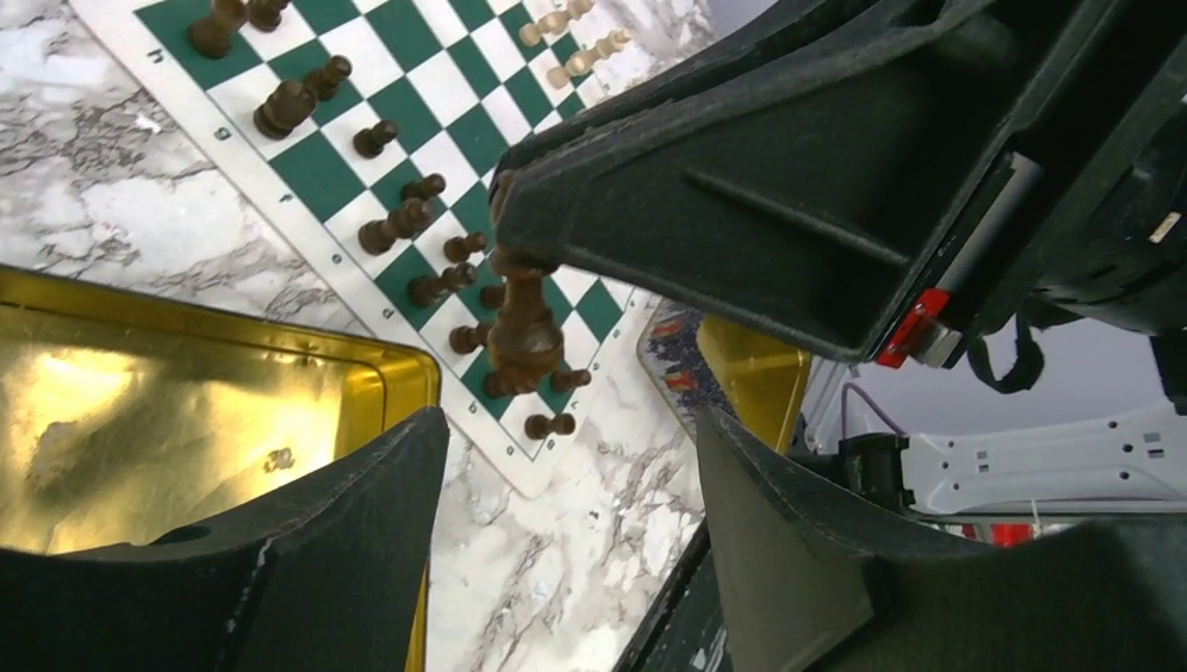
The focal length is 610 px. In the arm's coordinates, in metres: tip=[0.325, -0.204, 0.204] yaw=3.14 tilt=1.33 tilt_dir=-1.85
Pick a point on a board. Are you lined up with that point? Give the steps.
Board: pixel (447, 77)
Spot straight below the gripper: (267, 478)
Offset right in the picture ≈ 0.062 m
Offset up in the picture ≈ 0.254 m
Picture right, in the arm's axes = (cos(yaw), sin(yaw)) = (cos(3.14), sin(3.14)) = (-1.000, 0.002)
Picture up, in the arm's axes = (-sin(yaw), cos(yaw)) = (-0.002, -1.000)
Move = offset right · picture right + offset up · picture up = 0.062 · (-1.000, 0.002) + 0.254 · (-0.002, -1.000) = (-0.063, -0.254) m
Target = tip + move = (0.325, -0.204) + (-0.063, -0.254) = (0.262, -0.458) m
Distance to move = √((-0.063)² + (-0.254)²) = 0.262 m
Lined up (within 0.02 m)? 0.262 ≥ 0.02, so no
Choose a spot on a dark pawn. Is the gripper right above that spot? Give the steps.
Dark pawn: pixel (430, 287)
Spot straight below the gripper: (267, 478)
Offset right in the picture ≈ 0.060 m
Offset up in the picture ≈ 0.105 m
Picture right, in the arm's axes = (cos(yaw), sin(yaw)) = (cos(3.14), sin(3.14)) = (-1.000, 0.002)
Picture up, in the arm's axes = (-sin(yaw), cos(yaw)) = (-0.002, -1.000)
Move = offset right · picture right + offset up · picture up = 0.060 · (-1.000, 0.002) + 0.105 · (-0.002, -1.000) = (-0.060, -0.105) m
Target = tip + move = (0.325, -0.204) + (-0.060, -0.105) = (0.265, -0.309) m
Distance to move = √((-0.060)² + (-0.105)²) = 0.121 m
Lined up (within 0.02 m)? 0.121 ≥ 0.02, so no
